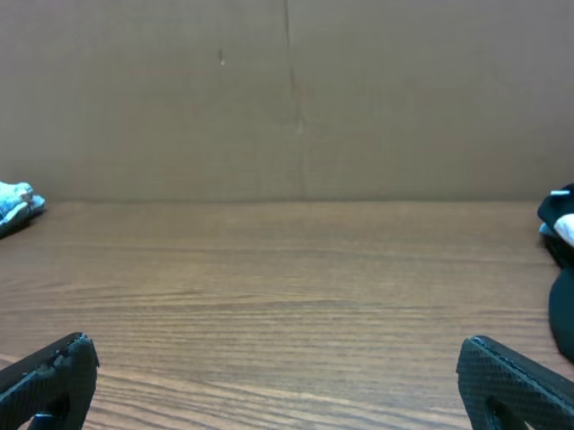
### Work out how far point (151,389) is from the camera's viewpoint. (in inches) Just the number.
12.8

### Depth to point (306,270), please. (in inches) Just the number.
18.5

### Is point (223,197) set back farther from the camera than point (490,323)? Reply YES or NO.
YES

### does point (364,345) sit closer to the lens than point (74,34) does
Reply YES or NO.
YES

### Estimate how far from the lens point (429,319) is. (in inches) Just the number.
14.7

